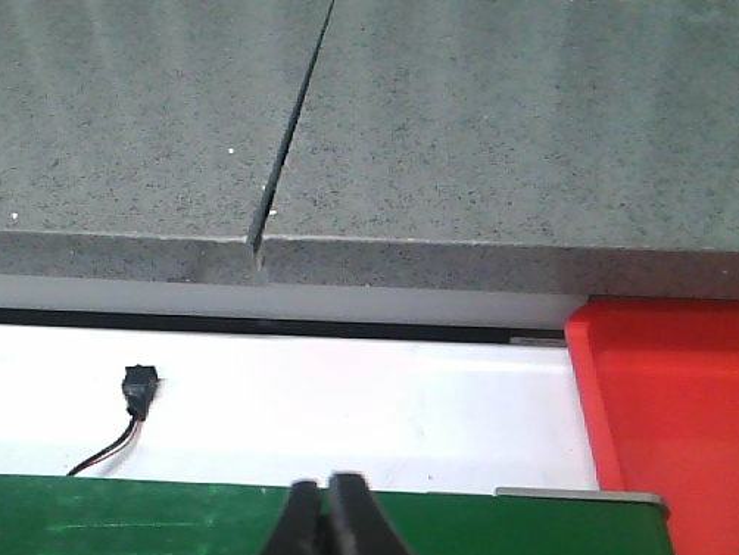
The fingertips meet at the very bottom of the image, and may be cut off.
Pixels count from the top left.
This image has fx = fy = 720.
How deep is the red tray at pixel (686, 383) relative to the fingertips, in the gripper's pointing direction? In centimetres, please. I'd say 34.6cm.
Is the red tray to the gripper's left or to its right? Right, no doubt.
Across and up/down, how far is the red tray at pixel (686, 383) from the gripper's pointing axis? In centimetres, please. It's 23.7cm right and 12.8cm down.
